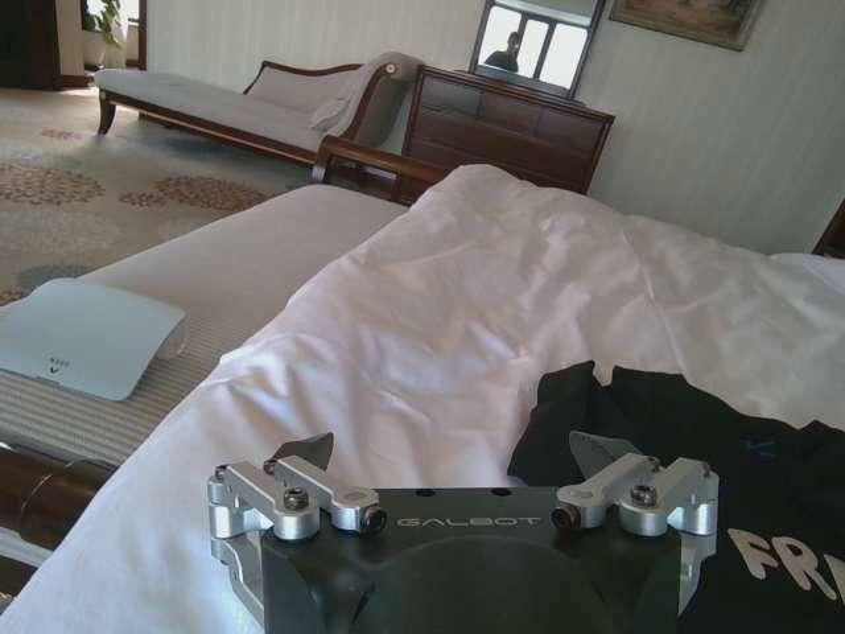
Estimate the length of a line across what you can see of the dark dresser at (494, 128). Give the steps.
True span ≈ 112.7 cm
Edges: (411, 109), (600, 154)
Span in pixels = √((600 - 411)² + (154 - 109)²) = 194 px
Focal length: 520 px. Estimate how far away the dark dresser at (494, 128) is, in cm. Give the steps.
Distance from the camera = focal length × true span / span in pixels = 520 × 112.7 / 194 = 302.1 cm
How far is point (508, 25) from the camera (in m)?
3.181
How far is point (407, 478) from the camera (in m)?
0.387
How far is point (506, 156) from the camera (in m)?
3.064
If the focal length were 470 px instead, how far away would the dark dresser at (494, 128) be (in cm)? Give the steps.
Distance from the camera = focal length × true span / span in pixels = 470 × 112.7 / 194 = 273.0 cm
